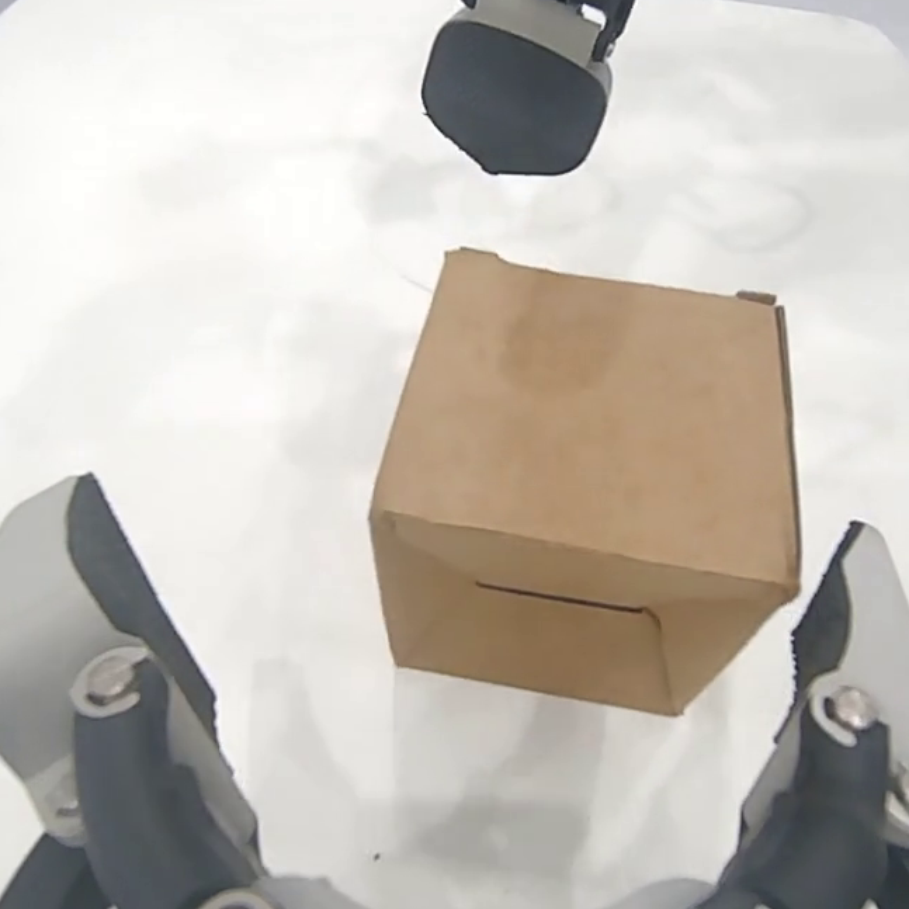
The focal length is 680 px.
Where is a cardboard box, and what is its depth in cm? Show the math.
Pixel: (586, 476)
Edge pixels: (385, 453), (796, 517)
Span in pixels = sqrt((796 - 385)^2 + (517 - 453)^2) = 416 px
Actual span: about 7.8 cm
Distance from the camera = focal length * actual span / span in pixels = 680 * 7.8 / 416 = 12.8 cm
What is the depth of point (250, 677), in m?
0.18
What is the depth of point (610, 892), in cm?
15.9
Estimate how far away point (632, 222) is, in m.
0.31
